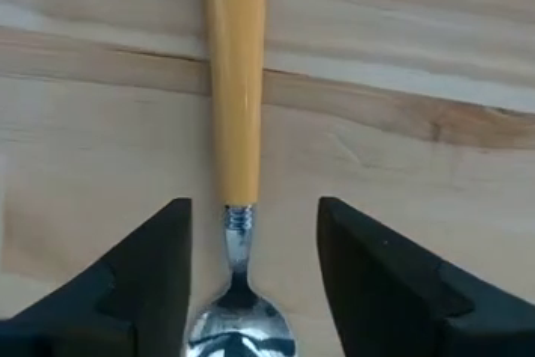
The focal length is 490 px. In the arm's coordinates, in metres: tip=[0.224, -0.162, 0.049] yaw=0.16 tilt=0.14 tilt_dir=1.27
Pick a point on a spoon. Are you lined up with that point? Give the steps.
Spoon: at (240, 148)
Spot straight below the gripper: (235, 153)
Error right in the image ≈ 0.002 m
Error up in the image ≈ 0.002 m
Image right, in the arm's axes = (cos(yaw), sin(yaw)) = (cos(0.16), sin(0.16)) = (0.987, 0.159)
Image up, in the arm's axes = (-sin(yaw), cos(yaw)) = (-0.159, 0.987)
Move = error right × image right + error up × image up = 0.002 × (0.987, 0.159) + 0.002 × (-0.159, 0.987) = (0.002, 0.002) m
Goal = tip + move = (0.224, -0.162) + (0.002, 0.002) = (0.226, -0.160) m
Distance to move = √(0.002² + 0.002²) = 0.003 m
Lined up (within 0.02 m)? 0.003 < 0.02, so yes
